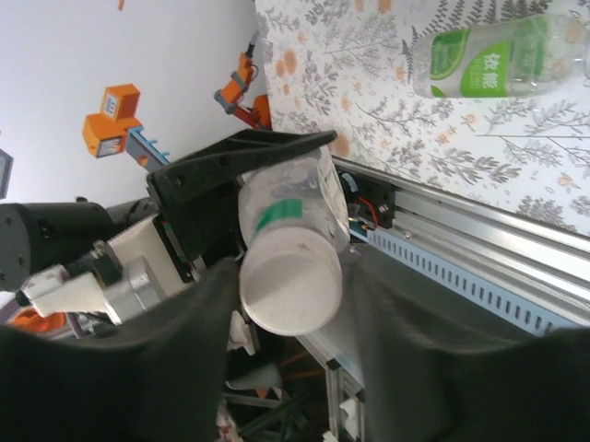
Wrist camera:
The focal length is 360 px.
**is the camera less than 300 mm away from the spot at pixel (23, 210)**
Yes

**Quick check: how far is the spot at pixel (218, 342) from the spot at pixel (190, 428)? Measure in millimeters. Roughly is fine. Use a full sentence.**
The 3D distance between the spot at pixel (218, 342) and the spot at pixel (190, 428) comes to 26 mm.

**How much farther away does the spot at pixel (218, 342) sit than the spot at pixel (190, 428)? Measure in millimeters. Roughly is fine. Use a full sentence.**
The front-to-back separation from the spot at pixel (190, 428) back to the spot at pixel (218, 342) is 23 mm.

**Need to know the nearer one: the spot at pixel (382, 58) or the spot at pixel (275, 236). Use a full sentence.**
Comparing the spot at pixel (382, 58) with the spot at pixel (275, 236), the nearer to the camera is the spot at pixel (275, 236).

